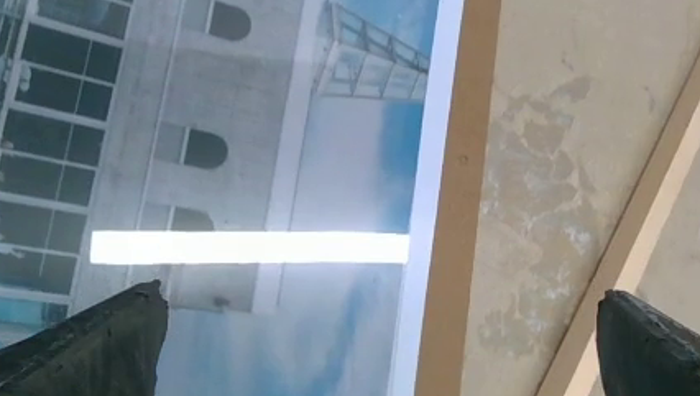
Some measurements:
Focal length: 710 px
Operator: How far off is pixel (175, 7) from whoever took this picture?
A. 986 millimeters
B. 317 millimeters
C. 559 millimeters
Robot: B
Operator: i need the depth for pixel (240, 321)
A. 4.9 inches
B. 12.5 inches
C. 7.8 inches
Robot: B
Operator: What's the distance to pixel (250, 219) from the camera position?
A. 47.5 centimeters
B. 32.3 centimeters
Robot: B
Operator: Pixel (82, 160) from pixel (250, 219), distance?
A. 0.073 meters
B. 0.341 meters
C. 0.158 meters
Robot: A
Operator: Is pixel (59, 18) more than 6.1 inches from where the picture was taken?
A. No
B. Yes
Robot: B
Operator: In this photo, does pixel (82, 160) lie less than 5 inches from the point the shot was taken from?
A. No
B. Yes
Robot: A
